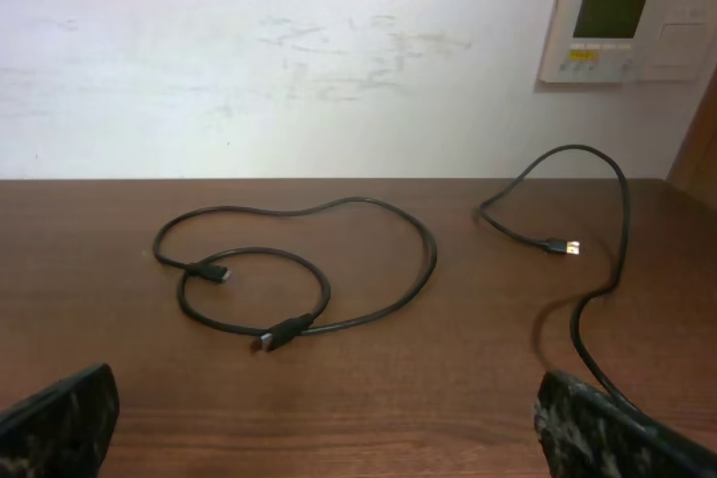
Input: whats the distance to the plug at (278, 336) from the gripper fingers
In inches, please.
Output: 9.7 inches
